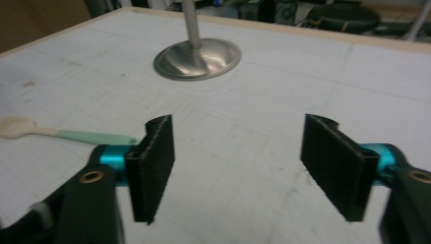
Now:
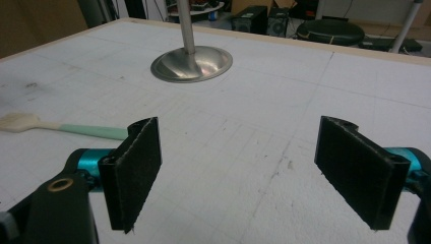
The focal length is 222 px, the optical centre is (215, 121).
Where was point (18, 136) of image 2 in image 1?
[14, 143]
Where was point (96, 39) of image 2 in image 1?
[96, 31]
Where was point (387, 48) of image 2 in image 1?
[404, 33]
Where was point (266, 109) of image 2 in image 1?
[280, 112]
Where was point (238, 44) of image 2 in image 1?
[246, 35]
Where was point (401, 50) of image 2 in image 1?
[418, 34]
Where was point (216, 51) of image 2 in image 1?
[223, 44]
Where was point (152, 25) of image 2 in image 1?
[155, 15]
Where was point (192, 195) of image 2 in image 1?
[200, 216]
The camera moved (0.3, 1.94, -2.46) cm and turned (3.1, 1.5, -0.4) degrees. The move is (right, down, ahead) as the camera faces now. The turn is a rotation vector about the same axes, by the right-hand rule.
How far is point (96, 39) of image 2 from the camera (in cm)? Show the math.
Match in image 1: (96, 31)
Lens distortion: small
With the camera's turn undone = (96, 31) rotated by (-3.1, -1.5, 0.4) degrees = (92, 43)
Parallax in x = 92 - 96 = -4 px, too small to triangulate
Depth ≈ 54.9 cm
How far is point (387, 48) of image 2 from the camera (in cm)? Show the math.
Match in image 1: (404, 33)
Lens distortion: small
With the camera's turn undone = (404, 33) rotated by (-3.1, -1.5, 0.4) degrees = (391, 50)
Parallax in x = 391 - 387 = 4 px, too small to triangulate
Depth ≈ 175.6 cm
